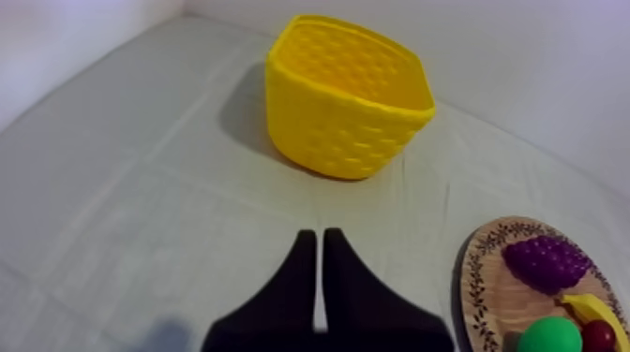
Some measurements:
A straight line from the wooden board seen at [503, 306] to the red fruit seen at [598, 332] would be 134 mm long.
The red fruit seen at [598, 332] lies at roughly 294 mm from the camera.
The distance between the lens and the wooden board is 345 mm.
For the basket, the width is 173 mm.
